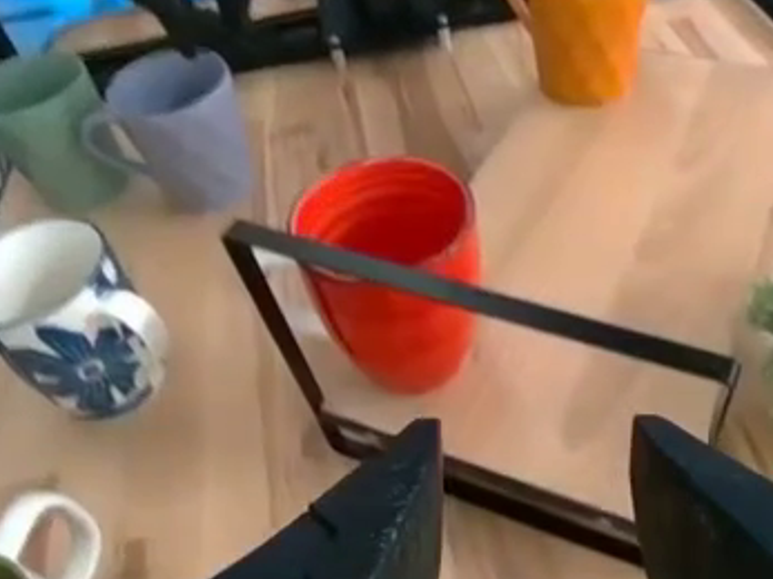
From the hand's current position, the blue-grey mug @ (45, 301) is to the left.
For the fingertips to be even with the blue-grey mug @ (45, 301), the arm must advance 28.5 cm.
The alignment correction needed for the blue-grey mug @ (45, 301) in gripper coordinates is 25.1 cm left and 7.5 cm down.
